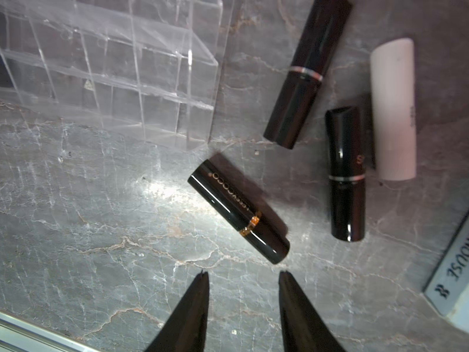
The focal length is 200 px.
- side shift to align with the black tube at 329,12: Right 44 millimeters
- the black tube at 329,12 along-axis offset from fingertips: 60 millimeters
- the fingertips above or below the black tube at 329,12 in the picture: Below
